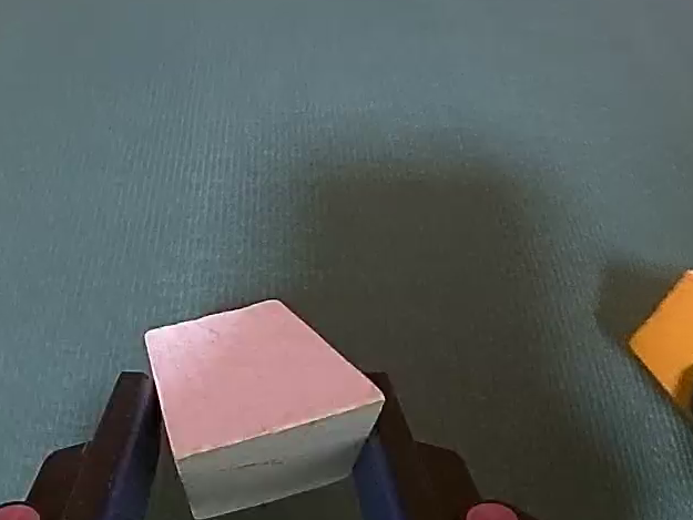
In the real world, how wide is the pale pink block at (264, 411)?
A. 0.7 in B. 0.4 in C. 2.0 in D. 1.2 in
D.
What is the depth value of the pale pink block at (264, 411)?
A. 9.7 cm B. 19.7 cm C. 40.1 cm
A.
